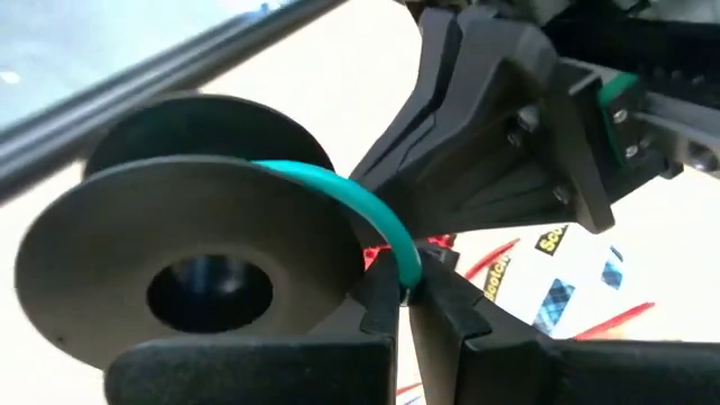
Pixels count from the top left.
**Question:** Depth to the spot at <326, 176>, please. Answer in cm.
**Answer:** ~7.9 cm

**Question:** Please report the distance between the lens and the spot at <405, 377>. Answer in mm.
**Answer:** ~221 mm

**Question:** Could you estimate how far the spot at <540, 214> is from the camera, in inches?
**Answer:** ~4.0 in

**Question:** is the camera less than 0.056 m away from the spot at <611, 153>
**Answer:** No

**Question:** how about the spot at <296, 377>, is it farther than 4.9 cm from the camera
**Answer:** No

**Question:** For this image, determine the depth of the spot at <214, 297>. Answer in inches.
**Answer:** ~3.7 in

